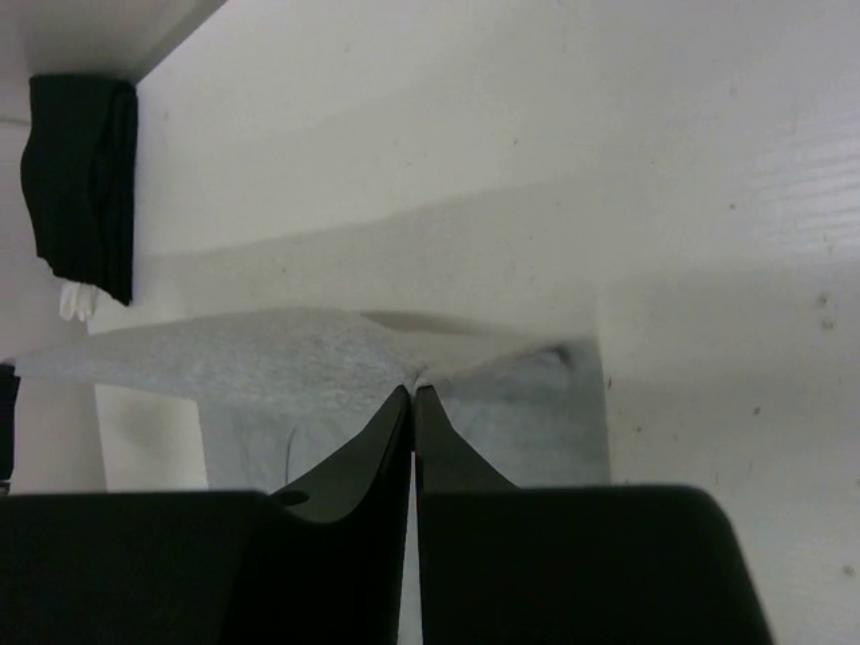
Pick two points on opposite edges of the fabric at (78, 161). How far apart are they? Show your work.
Physical size ≈ 21.0 cm
Edge pixels: (74, 281), (81, 75)
Size in pixels = √((81 − 74)² + (281 − 75)²) = 206 px
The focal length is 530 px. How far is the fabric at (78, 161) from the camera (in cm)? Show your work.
Distance from the camera = focal length × physical size ÷ size in pixels = 530 × 21.0 ÷ 206 = 54.0 cm
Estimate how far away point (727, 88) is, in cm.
17.6
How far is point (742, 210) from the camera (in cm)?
17.7
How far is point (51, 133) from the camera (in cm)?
52.3
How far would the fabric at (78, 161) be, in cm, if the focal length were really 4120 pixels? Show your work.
Distance from the camera = focal length × physical size ÷ size in pixels = 4120 × 21.0 ÷ 206 = 420.0 cm
